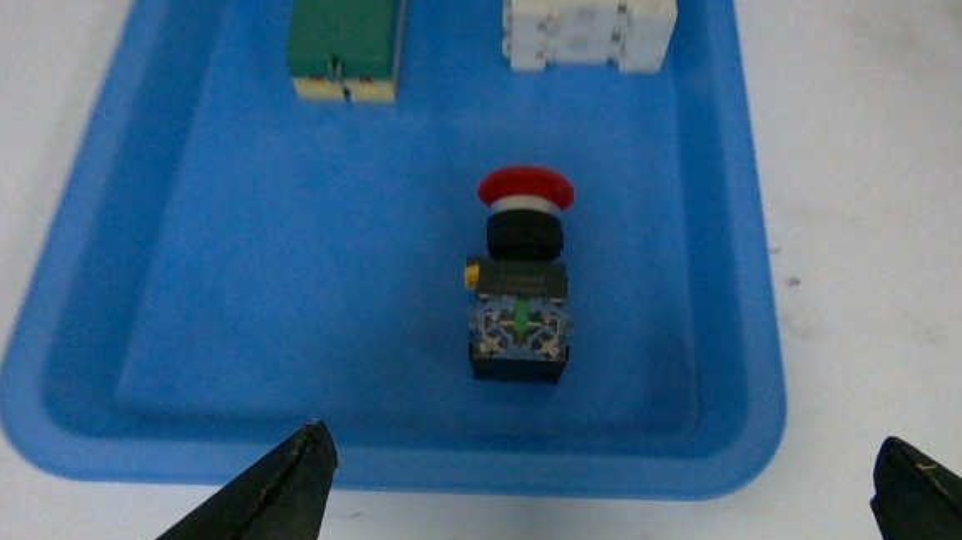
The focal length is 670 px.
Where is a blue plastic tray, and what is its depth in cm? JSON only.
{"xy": [218, 300], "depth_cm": 26.3}
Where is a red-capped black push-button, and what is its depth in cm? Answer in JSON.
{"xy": [521, 300], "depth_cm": 23.4}
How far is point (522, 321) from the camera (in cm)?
23.1
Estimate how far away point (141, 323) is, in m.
0.254
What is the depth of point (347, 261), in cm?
27.3
